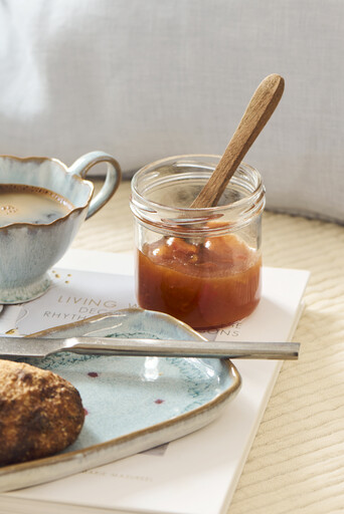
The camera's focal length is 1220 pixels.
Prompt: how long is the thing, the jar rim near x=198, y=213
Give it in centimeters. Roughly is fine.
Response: About 7 cm.

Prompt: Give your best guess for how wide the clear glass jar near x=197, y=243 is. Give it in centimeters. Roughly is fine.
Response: About 7 cm.

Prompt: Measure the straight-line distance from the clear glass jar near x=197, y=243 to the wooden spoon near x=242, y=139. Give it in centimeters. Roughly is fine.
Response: About 6 cm.

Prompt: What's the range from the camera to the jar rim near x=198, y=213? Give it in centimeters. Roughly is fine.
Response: About 67 cm.

